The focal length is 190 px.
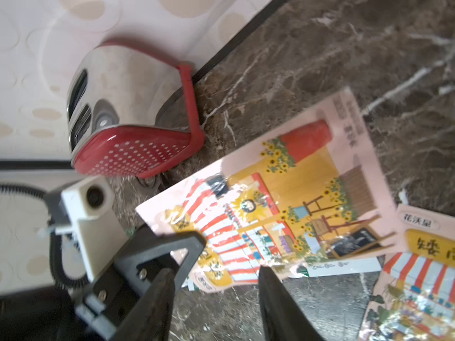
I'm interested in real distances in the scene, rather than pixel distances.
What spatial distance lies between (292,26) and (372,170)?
0.844ft

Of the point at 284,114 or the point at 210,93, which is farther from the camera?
the point at 210,93

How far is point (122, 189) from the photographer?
0.655 metres

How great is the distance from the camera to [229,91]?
358mm

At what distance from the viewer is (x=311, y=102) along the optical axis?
0.272m

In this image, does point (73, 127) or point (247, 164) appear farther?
point (73, 127)

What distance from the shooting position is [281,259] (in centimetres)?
15.8

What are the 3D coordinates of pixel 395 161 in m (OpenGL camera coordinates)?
(0.181, 0.009, -0.220)

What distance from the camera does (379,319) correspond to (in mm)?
229

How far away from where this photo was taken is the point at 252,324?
33.6cm

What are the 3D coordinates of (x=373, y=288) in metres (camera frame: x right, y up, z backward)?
(0.170, -0.130, -0.237)

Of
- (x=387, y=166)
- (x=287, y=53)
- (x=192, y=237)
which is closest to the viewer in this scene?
(x=192, y=237)

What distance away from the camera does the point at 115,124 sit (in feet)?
0.911

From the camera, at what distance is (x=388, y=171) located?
22.3 centimetres

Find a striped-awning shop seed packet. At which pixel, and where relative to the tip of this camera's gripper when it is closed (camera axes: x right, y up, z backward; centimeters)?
(283, 201), offset (4.3, 3.1, -3.9)

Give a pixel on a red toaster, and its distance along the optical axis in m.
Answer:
(126, 118), 0.284 m

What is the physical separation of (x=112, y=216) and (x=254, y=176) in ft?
0.518

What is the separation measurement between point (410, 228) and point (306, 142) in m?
0.185

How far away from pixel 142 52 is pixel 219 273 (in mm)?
354
